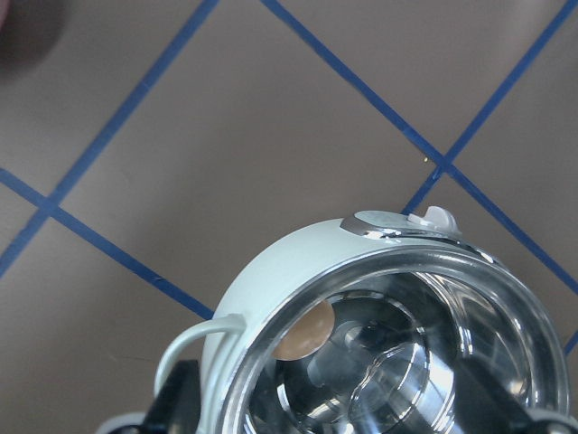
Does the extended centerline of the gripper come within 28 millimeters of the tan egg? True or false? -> false
